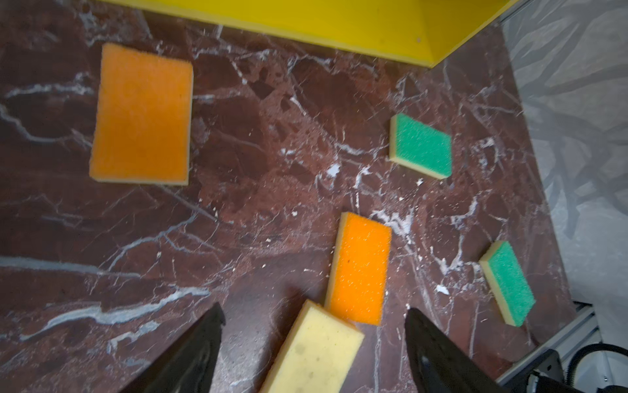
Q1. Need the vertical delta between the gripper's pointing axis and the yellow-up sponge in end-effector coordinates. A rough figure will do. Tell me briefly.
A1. 13 cm down in the tool frame.

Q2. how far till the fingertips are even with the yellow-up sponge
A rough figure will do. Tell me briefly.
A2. Approximately 6 cm.

